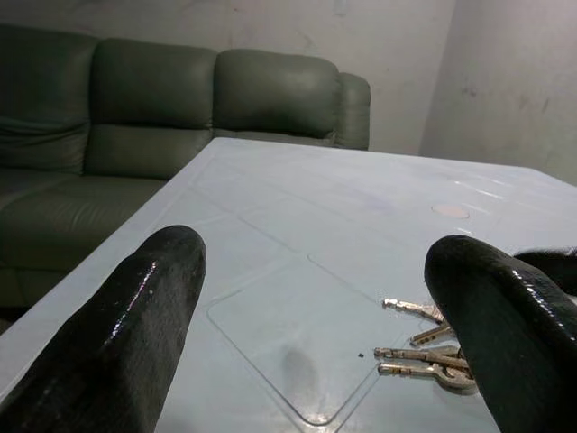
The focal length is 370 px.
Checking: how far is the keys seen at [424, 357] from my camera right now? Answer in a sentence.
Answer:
The distance between the lens and the keys seen at [424, 357] is 218 mm.
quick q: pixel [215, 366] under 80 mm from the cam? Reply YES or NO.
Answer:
NO
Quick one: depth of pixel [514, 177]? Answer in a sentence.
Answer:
Seen from the camera, pixel [514, 177] lies at a depth of 752 mm.
